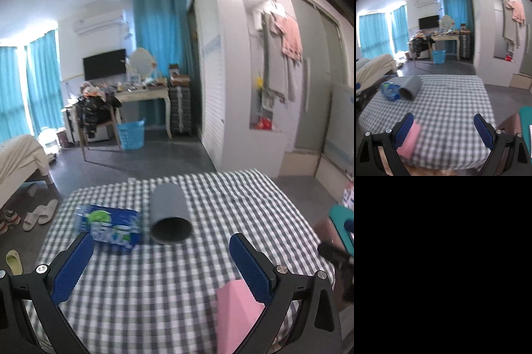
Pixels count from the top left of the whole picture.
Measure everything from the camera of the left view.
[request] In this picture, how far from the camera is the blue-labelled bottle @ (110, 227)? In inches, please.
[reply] 9.2
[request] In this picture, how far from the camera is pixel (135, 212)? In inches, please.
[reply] 10.4
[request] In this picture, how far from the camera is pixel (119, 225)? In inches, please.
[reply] 9.2
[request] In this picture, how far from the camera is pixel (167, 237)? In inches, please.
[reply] 11.1
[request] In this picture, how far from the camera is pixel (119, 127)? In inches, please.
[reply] 74.0
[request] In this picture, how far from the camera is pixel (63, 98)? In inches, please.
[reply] 89.3
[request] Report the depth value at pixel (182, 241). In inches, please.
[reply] 11.0
